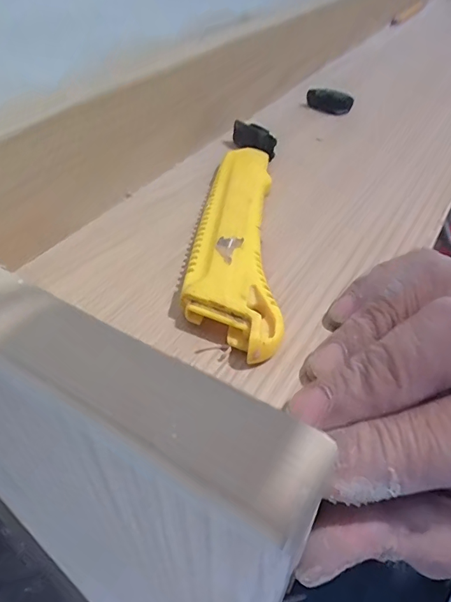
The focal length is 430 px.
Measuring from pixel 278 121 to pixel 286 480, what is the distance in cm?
30.4

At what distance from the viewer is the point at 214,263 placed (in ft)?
0.53

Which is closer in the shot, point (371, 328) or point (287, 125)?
point (371, 328)

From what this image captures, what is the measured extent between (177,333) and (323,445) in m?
0.09

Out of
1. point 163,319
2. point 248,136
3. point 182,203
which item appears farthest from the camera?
point 248,136

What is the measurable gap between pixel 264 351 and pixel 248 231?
0.06m

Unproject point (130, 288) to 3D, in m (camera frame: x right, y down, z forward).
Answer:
(-0.037, -0.005, 0.170)

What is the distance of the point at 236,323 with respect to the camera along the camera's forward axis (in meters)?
0.14

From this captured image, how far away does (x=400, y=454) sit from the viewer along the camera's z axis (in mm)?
104

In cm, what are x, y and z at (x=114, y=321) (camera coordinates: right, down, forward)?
(-4.1, 0.8, 15.8)

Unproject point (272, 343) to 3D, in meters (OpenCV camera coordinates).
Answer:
(0.015, 0.013, 0.136)

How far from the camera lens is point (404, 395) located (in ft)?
0.37

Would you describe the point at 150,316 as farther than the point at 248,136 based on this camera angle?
No

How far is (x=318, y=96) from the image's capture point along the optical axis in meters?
0.30

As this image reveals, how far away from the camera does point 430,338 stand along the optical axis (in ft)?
0.36

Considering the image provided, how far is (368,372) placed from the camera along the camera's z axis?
0.376 ft

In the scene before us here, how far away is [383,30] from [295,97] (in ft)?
0.92

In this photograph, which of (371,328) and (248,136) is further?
(248,136)

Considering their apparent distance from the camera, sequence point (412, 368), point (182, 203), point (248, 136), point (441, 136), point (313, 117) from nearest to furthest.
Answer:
point (412, 368)
point (182, 203)
point (248, 136)
point (313, 117)
point (441, 136)

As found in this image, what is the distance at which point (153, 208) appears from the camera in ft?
0.71

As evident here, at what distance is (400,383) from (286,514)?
0.206ft

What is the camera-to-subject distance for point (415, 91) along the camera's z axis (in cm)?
43.0
